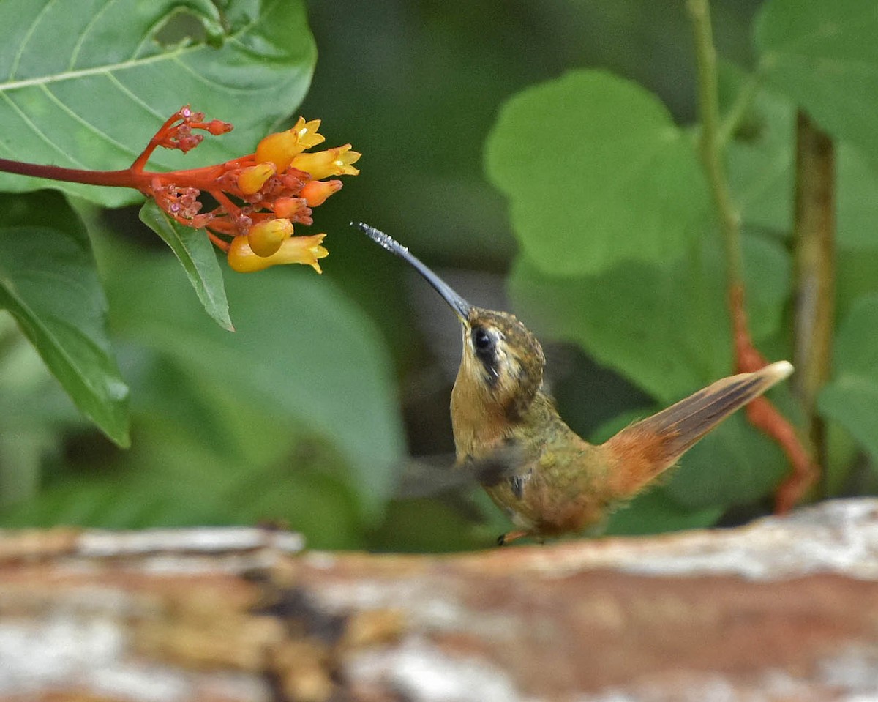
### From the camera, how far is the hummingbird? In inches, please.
11.4

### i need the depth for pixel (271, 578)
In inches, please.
10.2

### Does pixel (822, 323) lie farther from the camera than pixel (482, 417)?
Yes

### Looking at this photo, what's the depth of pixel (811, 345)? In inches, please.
14.6

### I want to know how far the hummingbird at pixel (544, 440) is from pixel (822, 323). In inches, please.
4.3

